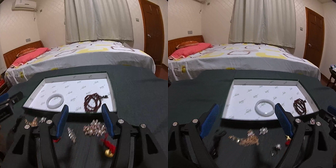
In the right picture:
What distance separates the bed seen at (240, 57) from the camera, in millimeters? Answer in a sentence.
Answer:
The bed seen at (240, 57) has a depth from the camera of 579 millimeters.
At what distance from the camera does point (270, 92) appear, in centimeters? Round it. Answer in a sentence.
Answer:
In camera coordinates, point (270, 92) has a depth of 33 centimeters.
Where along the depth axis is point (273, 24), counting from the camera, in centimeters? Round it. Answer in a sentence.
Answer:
The z-distance from the camera to point (273, 24) is 143 centimeters.
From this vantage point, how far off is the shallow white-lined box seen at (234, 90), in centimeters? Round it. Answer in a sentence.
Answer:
The depth of the shallow white-lined box seen at (234, 90) is 33 centimeters.
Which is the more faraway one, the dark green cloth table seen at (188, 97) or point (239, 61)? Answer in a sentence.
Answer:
From the camera's viewpoint, the farther of the dark green cloth table seen at (188, 97) and point (239, 61) is point (239, 61).
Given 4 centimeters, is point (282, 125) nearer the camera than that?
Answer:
no
